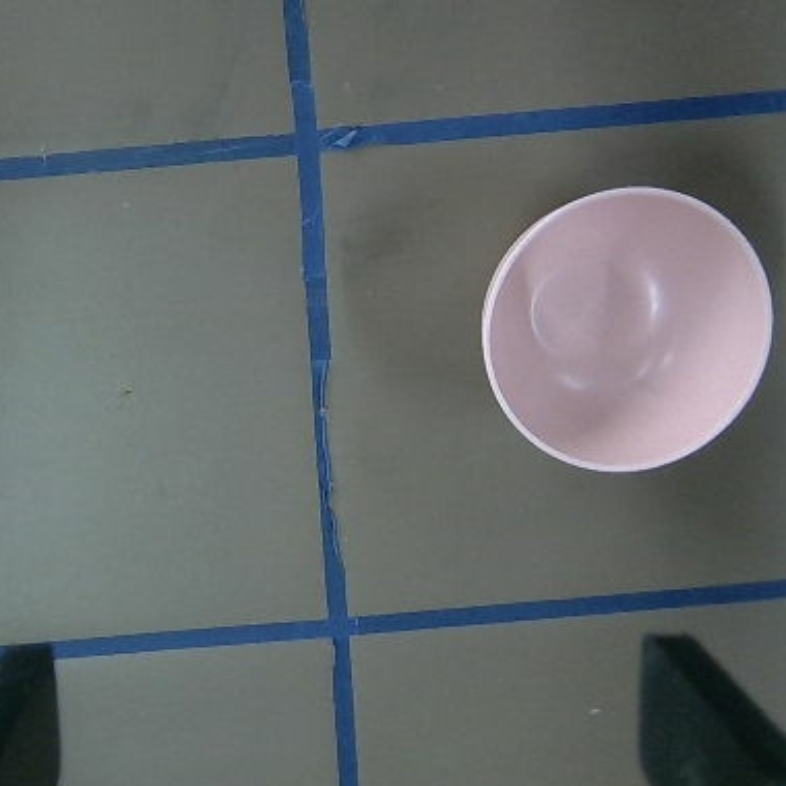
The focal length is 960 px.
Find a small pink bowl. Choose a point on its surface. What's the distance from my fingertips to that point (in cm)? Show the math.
Where the fingertips would meet: pixel (342, 663), depth ≈ 16.0 cm
Small pink bowl: pixel (627, 313), depth ≈ 43.5 cm
Forward = object depth − fingertip depth = 43.5 − 16.0 = 27.5 cm
Right of the fingertips ≈ 15.0 cm
Down from the fingertips ≈ -6.0 cm
Straight-line distance = √(forward² + right² + down²) = √(27.5² + 15.0² + (-6.0)²) = 31.9 cm
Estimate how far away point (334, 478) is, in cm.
45.6
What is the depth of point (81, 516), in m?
0.458
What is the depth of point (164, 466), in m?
0.454
